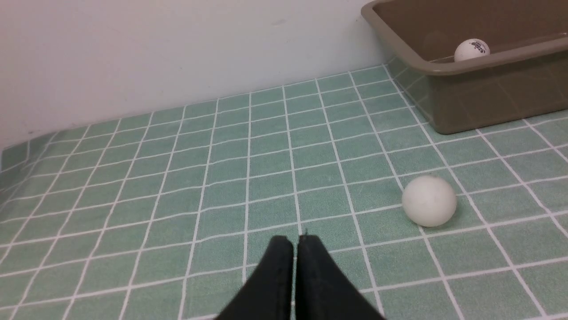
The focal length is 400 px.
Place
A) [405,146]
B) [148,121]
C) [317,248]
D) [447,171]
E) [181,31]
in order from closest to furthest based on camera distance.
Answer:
1. [317,248]
2. [447,171]
3. [405,146]
4. [181,31]
5. [148,121]

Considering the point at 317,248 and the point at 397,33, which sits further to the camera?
the point at 397,33

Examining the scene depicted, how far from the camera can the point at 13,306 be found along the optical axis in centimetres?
32.3

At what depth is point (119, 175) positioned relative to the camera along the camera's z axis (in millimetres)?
451

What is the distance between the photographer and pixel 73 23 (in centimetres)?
48.8

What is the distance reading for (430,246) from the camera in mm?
301

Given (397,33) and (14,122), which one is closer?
(397,33)

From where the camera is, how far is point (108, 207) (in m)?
0.408

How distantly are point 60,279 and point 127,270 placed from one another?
5.9cm

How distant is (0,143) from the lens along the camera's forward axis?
57.2cm

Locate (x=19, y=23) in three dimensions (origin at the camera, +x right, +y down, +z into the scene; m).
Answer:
(-0.320, -0.171, 0.483)

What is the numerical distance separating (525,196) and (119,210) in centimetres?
36.7

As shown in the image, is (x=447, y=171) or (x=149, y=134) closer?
(x=447, y=171)

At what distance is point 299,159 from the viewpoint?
41.6cm

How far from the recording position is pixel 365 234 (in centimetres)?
32.1

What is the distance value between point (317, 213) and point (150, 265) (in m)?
0.148

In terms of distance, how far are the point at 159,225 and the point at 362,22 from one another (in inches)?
13.92

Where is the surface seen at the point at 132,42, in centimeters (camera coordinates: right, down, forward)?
(-19.2, -15.4, 50.8)

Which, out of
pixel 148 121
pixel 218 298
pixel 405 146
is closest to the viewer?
pixel 218 298

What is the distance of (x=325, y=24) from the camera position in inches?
20.29

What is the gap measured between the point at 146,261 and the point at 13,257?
0.453 ft

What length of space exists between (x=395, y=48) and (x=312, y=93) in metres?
0.157

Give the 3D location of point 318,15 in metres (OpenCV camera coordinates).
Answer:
(0.042, -0.189, 0.508)
